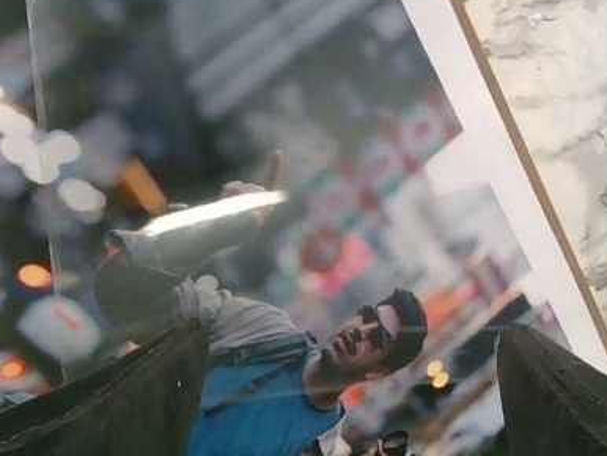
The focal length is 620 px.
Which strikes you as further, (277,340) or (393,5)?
(277,340)

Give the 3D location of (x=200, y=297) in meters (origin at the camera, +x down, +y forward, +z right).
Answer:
(0.026, 0.228, -0.037)

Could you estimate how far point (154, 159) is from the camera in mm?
207

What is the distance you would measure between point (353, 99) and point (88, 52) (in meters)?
0.086

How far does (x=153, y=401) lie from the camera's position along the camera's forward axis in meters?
0.117

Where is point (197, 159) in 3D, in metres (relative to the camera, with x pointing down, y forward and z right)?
(-0.022, 0.211, -0.035)

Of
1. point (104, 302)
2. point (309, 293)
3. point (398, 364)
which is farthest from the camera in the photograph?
point (398, 364)

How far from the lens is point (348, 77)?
0.722 feet

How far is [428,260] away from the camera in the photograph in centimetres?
25.8

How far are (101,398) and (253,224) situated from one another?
0.130m

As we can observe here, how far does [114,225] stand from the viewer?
0.209 m

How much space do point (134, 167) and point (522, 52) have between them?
15.8 centimetres

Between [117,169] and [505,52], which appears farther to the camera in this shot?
[505,52]

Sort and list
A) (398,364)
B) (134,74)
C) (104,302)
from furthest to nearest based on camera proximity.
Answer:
(398,364) → (104,302) → (134,74)

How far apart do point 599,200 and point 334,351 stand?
5.99 inches

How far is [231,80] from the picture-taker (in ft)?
0.678

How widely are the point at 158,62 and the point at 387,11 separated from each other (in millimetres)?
80

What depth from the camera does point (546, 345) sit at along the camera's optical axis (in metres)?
0.118

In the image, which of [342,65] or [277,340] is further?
[277,340]

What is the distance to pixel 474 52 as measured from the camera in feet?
0.768

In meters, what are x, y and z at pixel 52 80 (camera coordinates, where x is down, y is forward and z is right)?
(-0.042, 0.190, -0.072)

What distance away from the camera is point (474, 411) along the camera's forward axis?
29.9 centimetres
